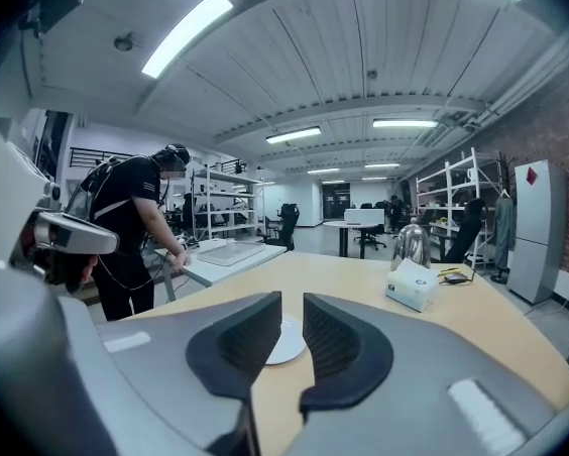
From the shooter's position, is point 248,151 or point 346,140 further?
point 248,151

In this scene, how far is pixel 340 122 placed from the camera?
269.2cm

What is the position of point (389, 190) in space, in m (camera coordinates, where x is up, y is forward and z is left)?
(1.250, 4.382, -3.543)

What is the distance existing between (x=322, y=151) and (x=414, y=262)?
14.198 feet

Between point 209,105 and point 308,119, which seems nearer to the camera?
point 209,105

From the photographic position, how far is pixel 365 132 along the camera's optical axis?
9.796ft

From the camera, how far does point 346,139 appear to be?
3.466m

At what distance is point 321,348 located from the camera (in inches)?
2.54

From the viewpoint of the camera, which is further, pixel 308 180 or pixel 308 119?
pixel 308 180

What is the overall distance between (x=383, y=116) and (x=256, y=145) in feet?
10.684

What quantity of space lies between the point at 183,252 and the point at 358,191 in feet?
17.479

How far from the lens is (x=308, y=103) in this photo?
2.137 meters

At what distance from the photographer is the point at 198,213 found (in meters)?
3.048

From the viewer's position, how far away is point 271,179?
5.517 metres

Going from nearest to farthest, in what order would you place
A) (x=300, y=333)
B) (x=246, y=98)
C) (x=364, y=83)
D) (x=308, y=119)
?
(x=300, y=333), (x=364, y=83), (x=246, y=98), (x=308, y=119)

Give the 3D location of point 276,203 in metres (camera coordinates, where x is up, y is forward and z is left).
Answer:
(0.931, 5.691, 0.290)

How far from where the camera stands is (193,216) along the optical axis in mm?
3176

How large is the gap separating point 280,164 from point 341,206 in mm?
2582

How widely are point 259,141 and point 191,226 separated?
2.796 meters

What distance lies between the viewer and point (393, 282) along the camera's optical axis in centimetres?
37.8

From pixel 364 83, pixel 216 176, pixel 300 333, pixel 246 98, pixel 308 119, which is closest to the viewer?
pixel 300 333

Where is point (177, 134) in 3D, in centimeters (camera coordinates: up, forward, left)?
(191.3, 252.9, 228.6)

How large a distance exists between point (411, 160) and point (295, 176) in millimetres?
4060
